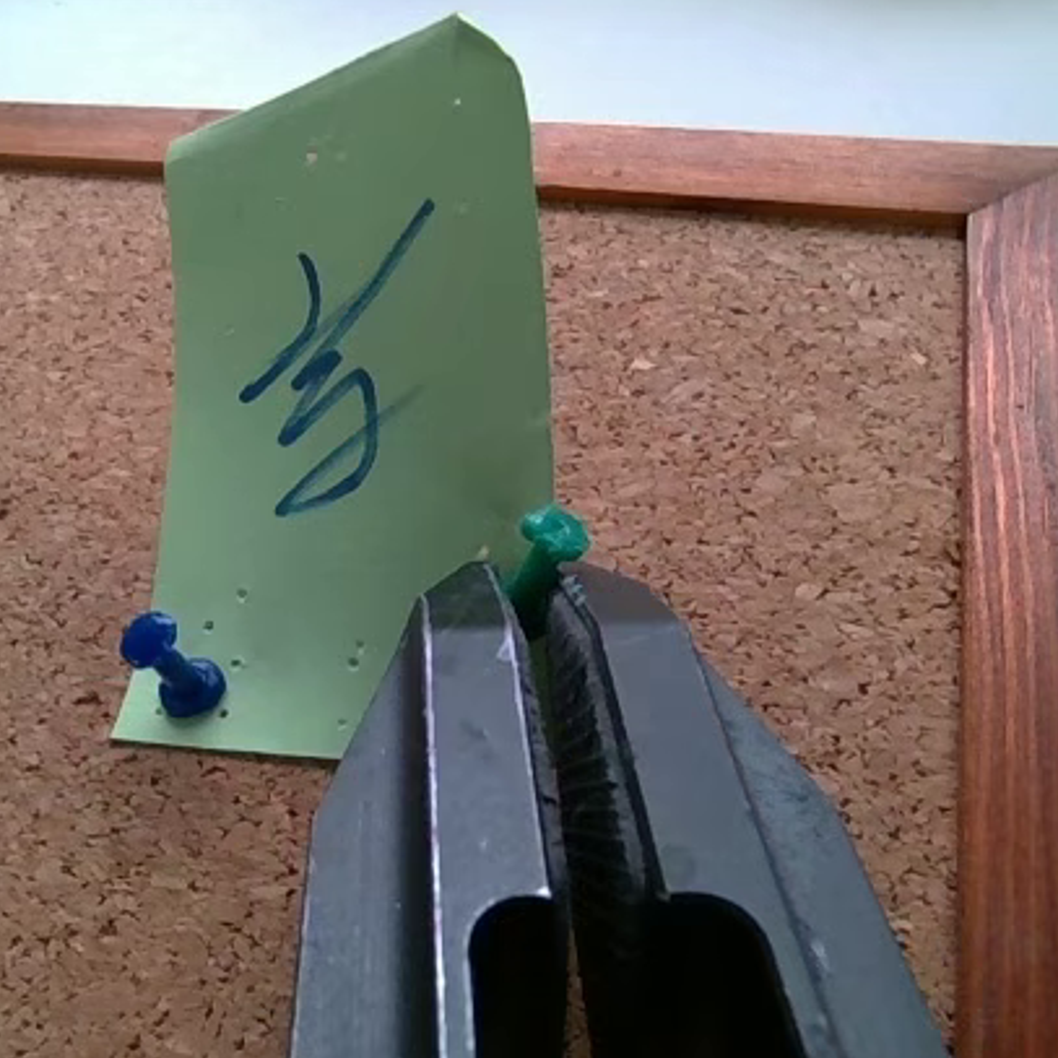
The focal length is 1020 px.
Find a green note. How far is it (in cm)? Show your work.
Position in the image: (362, 367)
Endpoints: (319, 755), (384, 51)
Size in pixels = √((384 − 319)² + (755 − 51)²) = 707 px
True size ≈ 7.5 cm
Depth = focal length × true size ÷ size in pixels = 1020 × 7.5 ÷ 707 = 10.8 cm
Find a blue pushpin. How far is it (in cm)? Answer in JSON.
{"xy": [188, 682], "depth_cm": 11.1}
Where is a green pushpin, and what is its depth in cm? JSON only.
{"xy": [560, 536], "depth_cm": 9.7}
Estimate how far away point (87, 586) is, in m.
0.13
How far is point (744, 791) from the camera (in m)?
0.07
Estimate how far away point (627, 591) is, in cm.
9.2
